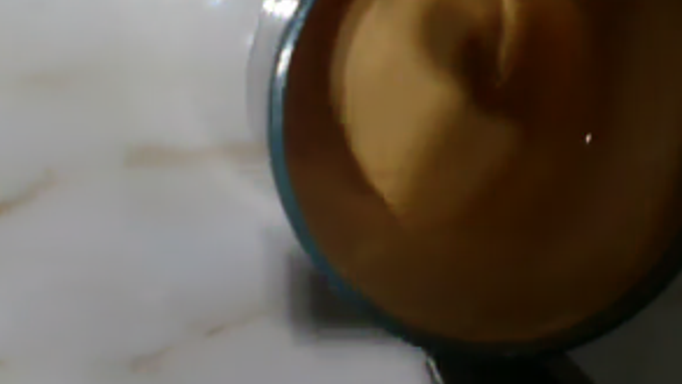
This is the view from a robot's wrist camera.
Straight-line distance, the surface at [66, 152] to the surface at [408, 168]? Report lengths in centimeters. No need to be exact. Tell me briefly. About 10 centimetres.
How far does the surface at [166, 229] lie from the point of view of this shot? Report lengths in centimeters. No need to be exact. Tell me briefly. Roughly 31 centimetres.
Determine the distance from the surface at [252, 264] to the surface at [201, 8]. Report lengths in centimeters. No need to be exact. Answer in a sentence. It comes to 8 centimetres.
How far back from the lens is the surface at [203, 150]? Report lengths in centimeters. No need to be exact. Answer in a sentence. I'd estimate 30 centimetres.
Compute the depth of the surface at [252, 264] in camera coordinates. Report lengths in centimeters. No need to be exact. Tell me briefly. 31 centimetres.
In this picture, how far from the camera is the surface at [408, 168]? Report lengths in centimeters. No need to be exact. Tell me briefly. About 27 centimetres from the camera.
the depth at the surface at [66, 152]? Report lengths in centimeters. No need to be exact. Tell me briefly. Approximately 30 centimetres.
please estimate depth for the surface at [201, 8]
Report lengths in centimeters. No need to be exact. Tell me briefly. 29 centimetres from the camera.
